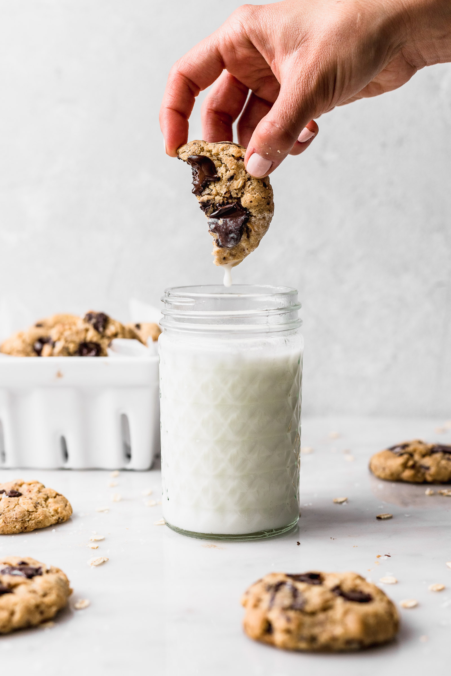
Find which of the spot at pixel 124,369 and the chocolate chunk at 228,224 lies farther from the camera. Use a full sentence.
=> Out of the spot at pixel 124,369 and the chocolate chunk at 228,224, the one further from the camera is the spot at pixel 124,369.
Say the depth of the glass jar at 231,411. Use a full sentence.
=> The z-distance from the camera to the glass jar at 231,411 is 55.2 cm.
Tell me how far into the scene the spot at pixel 364,561 sits, measured from the camera. Use a full sentence.
=> In this image, the depth of the spot at pixel 364,561 is roughly 54.0 cm.
Please tell me the depth of the spot at pixel 248,86 as seen from the camera. Use a full sentence.
=> From where the picture was taken, the spot at pixel 248,86 is about 66.0 cm away.
Camera distance of the spot at pixel 360,48? Use a full sentence.
=> From the lens, the spot at pixel 360,48 is about 54.6 cm away.
